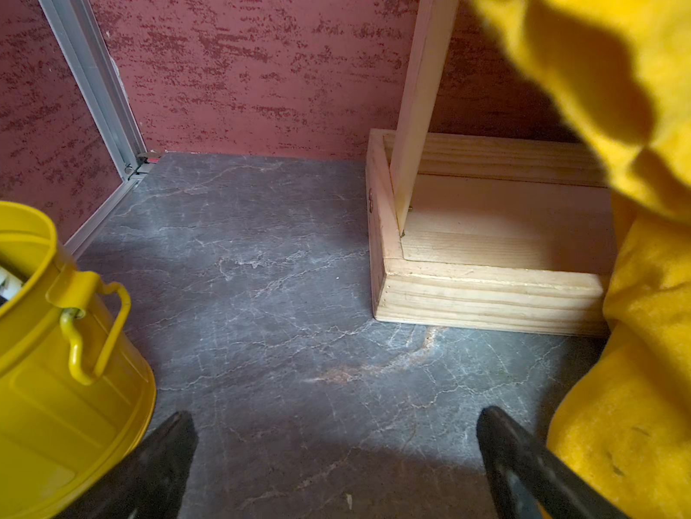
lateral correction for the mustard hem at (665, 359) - Right by 17 centimeters.
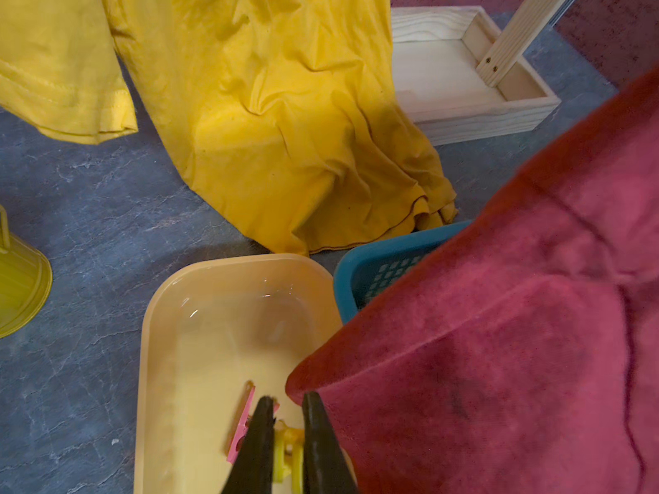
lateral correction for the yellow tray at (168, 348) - Left by 11 centimeters.
